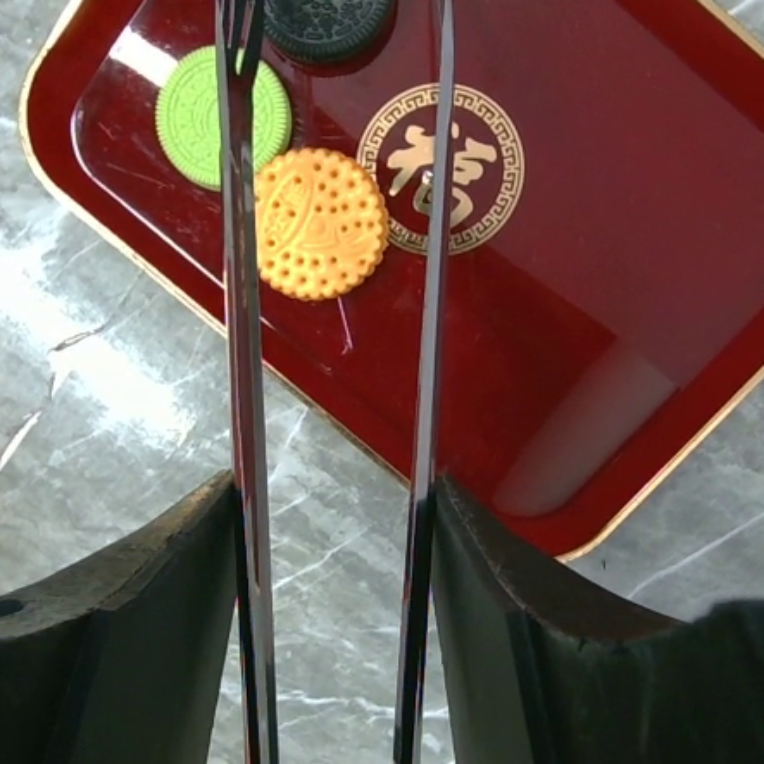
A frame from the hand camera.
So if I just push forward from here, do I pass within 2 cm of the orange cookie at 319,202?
yes
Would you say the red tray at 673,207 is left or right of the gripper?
right
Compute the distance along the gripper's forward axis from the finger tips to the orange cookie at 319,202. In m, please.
roughly 0.11 m
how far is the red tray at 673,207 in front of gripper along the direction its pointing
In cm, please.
roughly 11 cm
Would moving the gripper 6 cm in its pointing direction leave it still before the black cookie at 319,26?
yes
